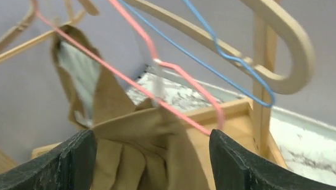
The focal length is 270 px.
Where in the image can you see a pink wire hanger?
(144,34)

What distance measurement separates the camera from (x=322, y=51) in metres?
0.499

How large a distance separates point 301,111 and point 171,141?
47.6cm

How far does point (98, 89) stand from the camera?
39.2 cm

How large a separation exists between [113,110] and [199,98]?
0.377 meters

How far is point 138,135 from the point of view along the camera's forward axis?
27.4cm

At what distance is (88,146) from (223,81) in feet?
2.079

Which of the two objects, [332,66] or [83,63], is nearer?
[83,63]

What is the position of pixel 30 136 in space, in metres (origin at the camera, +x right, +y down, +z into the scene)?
(-0.349, 0.105, 0.661)

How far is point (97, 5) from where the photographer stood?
704 mm

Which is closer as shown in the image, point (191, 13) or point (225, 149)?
point (225, 149)

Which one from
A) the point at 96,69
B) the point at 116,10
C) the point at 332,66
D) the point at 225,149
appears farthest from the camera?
the point at 116,10

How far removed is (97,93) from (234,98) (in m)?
0.435

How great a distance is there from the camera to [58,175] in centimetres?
9.5

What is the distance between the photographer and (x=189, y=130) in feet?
2.205

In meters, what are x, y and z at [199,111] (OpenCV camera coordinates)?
(0.078, 0.041, 0.654)

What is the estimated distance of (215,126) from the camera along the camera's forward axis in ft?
2.184

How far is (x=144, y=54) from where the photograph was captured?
0.895 m

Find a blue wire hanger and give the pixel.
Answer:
(190,5)
